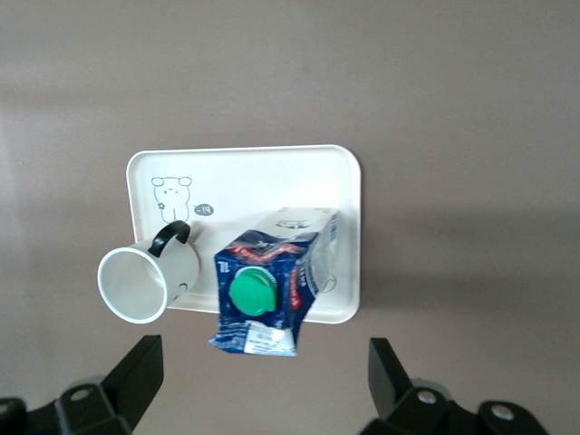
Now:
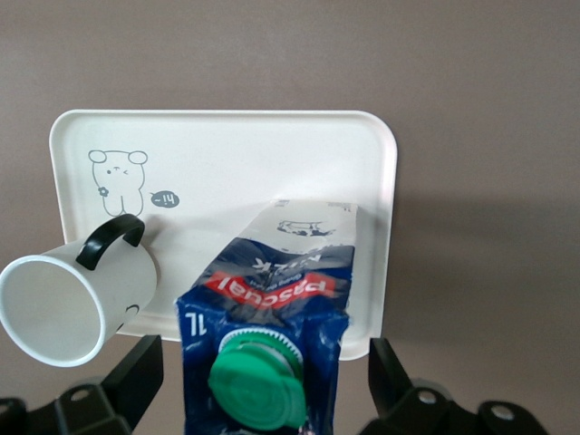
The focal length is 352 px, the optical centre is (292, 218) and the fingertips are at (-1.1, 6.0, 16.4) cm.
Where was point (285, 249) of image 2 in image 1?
[277, 236]
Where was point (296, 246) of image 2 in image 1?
[285, 234]
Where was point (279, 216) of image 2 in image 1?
[279, 217]
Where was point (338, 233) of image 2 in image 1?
[313, 226]
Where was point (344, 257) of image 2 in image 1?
[309, 237]
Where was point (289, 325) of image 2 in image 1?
[268, 265]
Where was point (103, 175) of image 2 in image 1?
[161, 194]
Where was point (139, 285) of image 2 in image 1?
[187, 269]
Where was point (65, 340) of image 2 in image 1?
[141, 305]
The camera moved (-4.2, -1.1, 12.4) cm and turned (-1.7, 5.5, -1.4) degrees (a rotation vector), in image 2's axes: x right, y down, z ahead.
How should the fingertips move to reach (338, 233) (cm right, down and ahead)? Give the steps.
Same point in image 1: (313, 226)
Lens distortion: small
With the camera's turn undone = (313, 226) rotated by (1.7, -5.5, 1.4) degrees = (279, 216)
Disparity in x = 279 − 338 = -59 px
Pixels from centre = 279 − 292 = -13 px
Depth = (focal length × move right − pixels from centre × move ahead) ÷ disparity = (352 × (-4.2) − (-13) × 12.4) ÷ (-59) = (-1478.4 − (-161.2)) ÷ (-59) = -1317.2 ÷ (-59) = 22.3 cm
Right of the camera = (x − centre x) × depth ÷ focal length = (338 − 292) × 22.3 ÷ 352 = 2.9 cm
Down from the camera = (y − centre y) × depth ÷ focal length = (233 − 218) × 22.3 ÷ 352 = 1.0 cm
Offset = (right, down, depth) − fingertips = (2.9, 1.0, 22.3) − (-1.1, 6.0, 16.4) = (4.0, -5.0, 5.9) cm
If I closed now, would that point be between the fingertips? no
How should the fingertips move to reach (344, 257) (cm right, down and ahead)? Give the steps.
Same point in image 1: (309, 237)
Lens distortion: small
With the camera's turn undone = (309, 237) rotated by (1.7, -5.5, 1.4) degrees = (275, 227)
Disparity in x = 275 − 344 = -69 px
Pixels from centre = 275 − 292 = -17 px
Depth = (focal length × move right − pixels from centre × move ahead) ÷ disparity = (352 × (-4.2) − (-17) × 12.4) ÷ (-69) = (-1478.4 − (-210.8)) ÷ (-69) = -1267.6 ÷ (-69) = 18.4 cm
Right of the camera = (x − centre x) × depth ÷ focal length = (344 − 292) × 18.4 ÷ 352 = 2.7 cm
Down from the camera = (y − centre y) × depth ÷ focal length = (257 − 218) × 18.4 ÷ 352 = 2.0 cm
Offset = (right, down, depth) − fingertips = (2.7, 2.0, 18.4) − (-1.1, 6.0, 16.4) = (3.8, -4.0, 2.0) cm
If I closed now, would that point be between the fingertips? no
